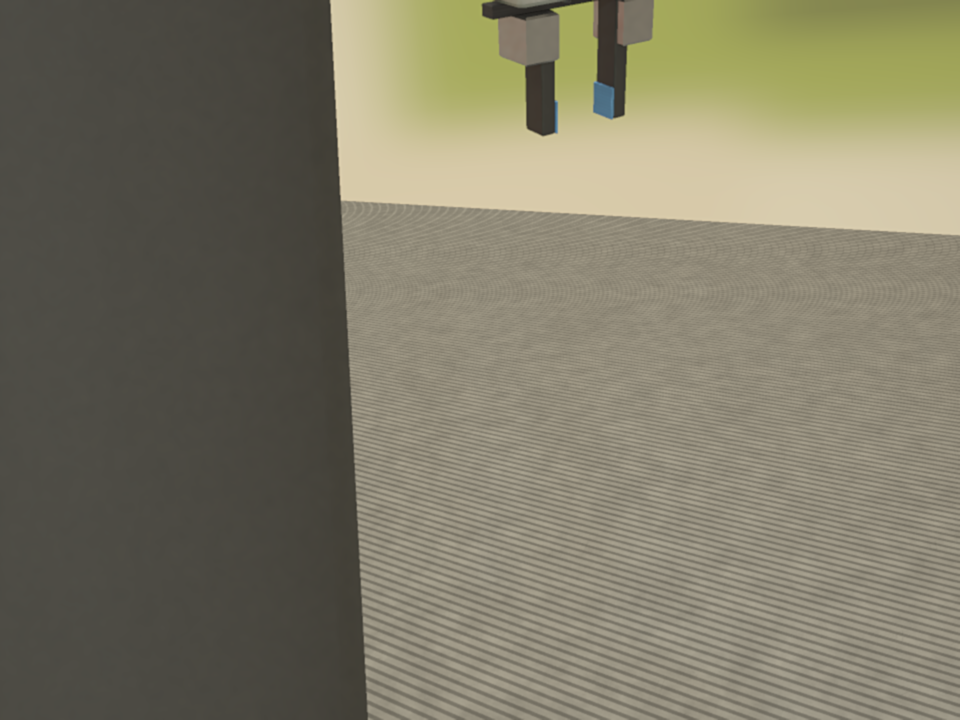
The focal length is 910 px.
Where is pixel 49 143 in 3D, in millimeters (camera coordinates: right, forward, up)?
(-43, 91, 21)

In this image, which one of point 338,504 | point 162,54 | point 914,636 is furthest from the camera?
point 914,636

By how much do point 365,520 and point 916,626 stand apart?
1189mm

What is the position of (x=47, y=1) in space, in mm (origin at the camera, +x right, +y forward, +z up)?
(-42, 89, 35)

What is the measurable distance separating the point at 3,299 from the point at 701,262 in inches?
156.14

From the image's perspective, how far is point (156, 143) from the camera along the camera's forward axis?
94 mm

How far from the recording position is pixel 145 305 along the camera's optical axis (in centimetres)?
9.6

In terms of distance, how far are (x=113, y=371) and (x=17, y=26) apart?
0.114ft

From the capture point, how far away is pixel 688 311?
334.7 cm

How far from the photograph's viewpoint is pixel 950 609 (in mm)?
1694

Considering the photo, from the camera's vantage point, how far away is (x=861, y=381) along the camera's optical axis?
2.653m

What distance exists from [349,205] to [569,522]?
4036 mm

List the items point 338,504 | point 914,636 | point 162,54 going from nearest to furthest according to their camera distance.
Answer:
point 162,54 → point 338,504 → point 914,636

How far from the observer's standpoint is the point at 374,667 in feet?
5.539

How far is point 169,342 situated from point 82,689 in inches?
1.54

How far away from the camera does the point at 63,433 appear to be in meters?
0.095

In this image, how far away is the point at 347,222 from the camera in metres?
5.293

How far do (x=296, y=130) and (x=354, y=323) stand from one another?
349.1 cm

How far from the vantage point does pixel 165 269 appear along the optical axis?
96 millimetres

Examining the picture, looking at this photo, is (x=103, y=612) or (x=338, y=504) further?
(x=338, y=504)

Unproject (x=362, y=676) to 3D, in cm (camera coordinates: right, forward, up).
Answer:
(-1.7, 13.1, -4.5)

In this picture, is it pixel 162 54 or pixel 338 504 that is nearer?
pixel 162 54
